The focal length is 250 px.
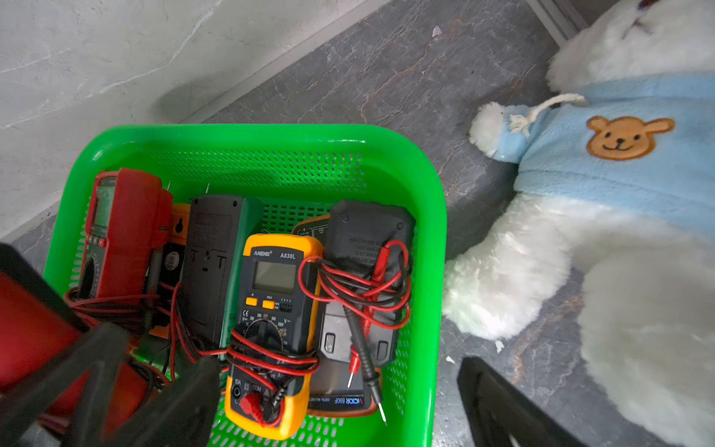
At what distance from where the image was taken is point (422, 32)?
29.9 cm

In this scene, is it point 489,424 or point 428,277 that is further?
point 428,277

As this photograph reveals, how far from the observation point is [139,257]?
246mm

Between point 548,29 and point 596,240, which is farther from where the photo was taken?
point 548,29

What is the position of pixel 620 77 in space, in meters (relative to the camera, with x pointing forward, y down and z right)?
(0.178, -0.097, 0.196)

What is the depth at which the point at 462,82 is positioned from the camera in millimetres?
281

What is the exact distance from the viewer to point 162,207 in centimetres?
26.2

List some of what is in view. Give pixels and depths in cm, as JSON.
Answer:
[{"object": "white bear", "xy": [619, 193], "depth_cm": 16.7}, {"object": "yellow multimeter", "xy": [275, 310], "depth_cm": 19.7}]

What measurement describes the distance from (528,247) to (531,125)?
0.10m

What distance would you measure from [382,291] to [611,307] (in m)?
0.13

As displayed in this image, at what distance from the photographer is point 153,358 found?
26.3 cm

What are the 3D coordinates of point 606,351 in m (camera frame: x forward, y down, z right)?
(0.136, 0.065, 0.143)

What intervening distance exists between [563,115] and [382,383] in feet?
0.83

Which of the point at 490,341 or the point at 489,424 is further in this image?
the point at 490,341

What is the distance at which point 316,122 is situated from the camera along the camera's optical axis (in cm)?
31.3

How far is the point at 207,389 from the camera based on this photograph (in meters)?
0.08

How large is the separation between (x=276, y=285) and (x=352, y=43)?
0.29m

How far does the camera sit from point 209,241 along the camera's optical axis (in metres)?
0.24
